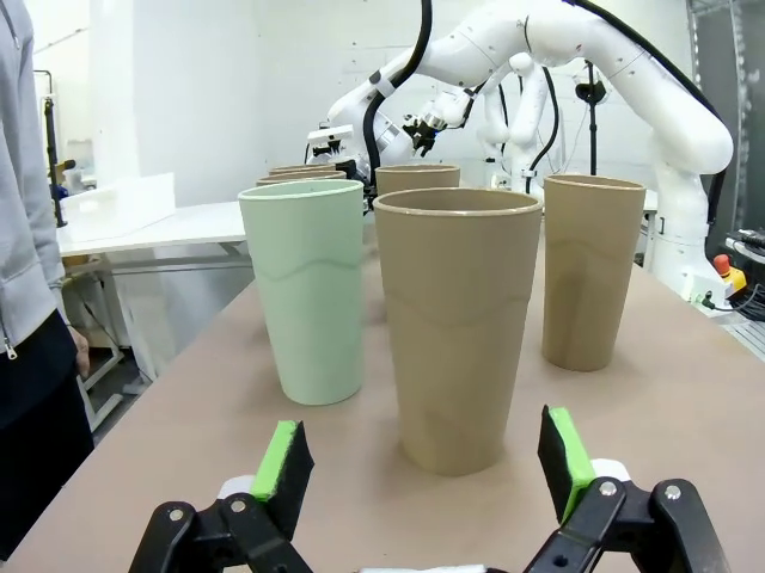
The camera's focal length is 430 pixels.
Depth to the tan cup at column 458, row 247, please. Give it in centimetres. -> about 18.5 cm
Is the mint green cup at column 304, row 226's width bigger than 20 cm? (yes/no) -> no
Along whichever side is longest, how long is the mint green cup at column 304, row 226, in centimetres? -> about 17.6 cm
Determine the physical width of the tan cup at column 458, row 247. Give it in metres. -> about 0.070 m
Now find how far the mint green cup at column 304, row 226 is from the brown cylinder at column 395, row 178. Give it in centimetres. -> about 16.4 cm
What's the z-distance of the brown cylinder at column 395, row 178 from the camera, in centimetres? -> about 40.0 cm
